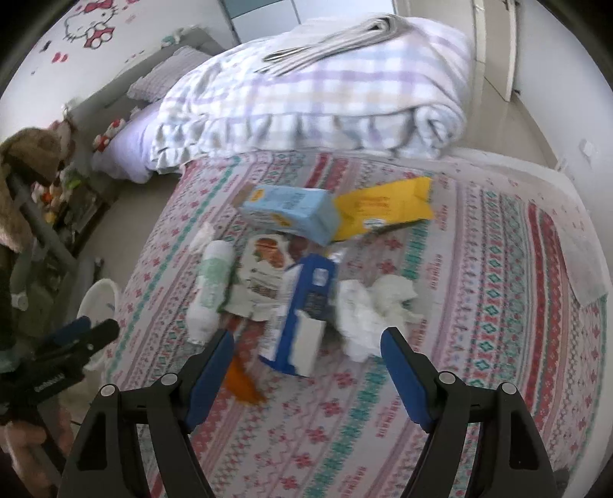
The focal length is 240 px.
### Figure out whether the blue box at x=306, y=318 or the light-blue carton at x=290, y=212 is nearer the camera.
The blue box sits closer.

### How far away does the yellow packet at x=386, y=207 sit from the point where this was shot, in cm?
22.4 centimetres or so.

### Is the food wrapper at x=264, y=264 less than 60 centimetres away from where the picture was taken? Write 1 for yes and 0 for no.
1

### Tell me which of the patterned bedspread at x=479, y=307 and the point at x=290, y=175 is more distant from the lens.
I think the point at x=290, y=175.

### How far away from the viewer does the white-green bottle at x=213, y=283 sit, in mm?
About 222 millimetres from the camera.

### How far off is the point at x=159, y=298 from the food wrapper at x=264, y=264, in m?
Straight line: 0.162 metres.

